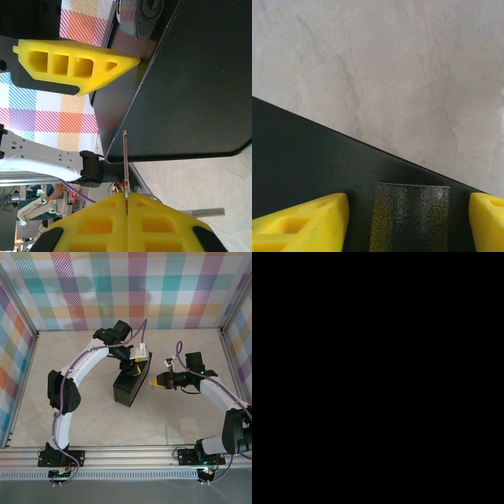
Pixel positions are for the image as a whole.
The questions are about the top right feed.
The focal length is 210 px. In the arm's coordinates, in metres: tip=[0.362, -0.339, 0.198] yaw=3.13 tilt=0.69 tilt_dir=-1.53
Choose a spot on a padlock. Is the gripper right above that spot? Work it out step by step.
Padlock: at (410, 215)
Spot straight below the gripper: (408, 204)
Gap right in the picture ≈ 0.001 m
Gap up in the picture ≈ -0.002 m
Picture right, in the arm's axes = (cos(yaw), sin(yaw)) = (cos(3.13), sin(3.13)) = (-1.000, 0.012)
Picture up, in the arm's axes = (-sin(yaw), cos(yaw)) = (-0.012, -1.000)
Move = gap right × picture right + gap up × picture up = 0.001 × (-1.000, 0.012) + (-0.002) × (-0.012, -1.000) = (-0.001, 0.002) m
Goal = tip + move = (0.362, -0.339) + (-0.001, 0.002) = (0.361, -0.337) m
Distance to move = √((-0.001)² + 0.002²) = 0.002 m
Lined up (within 0.02 m)? 0.002 < 0.02, so yes
